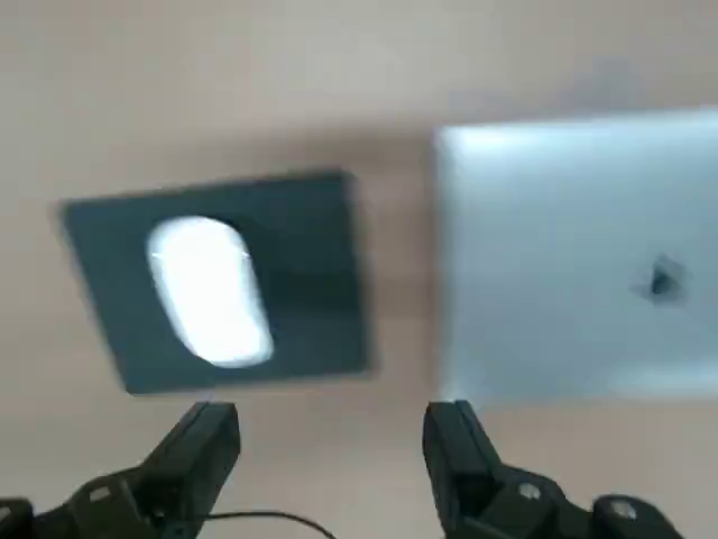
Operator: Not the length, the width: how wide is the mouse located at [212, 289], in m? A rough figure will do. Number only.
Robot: 0.07
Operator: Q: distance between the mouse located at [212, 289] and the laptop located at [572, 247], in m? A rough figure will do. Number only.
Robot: 0.25
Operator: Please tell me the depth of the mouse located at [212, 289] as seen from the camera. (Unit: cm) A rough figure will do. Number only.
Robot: 30
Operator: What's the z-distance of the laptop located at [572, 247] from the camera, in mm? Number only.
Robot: 297
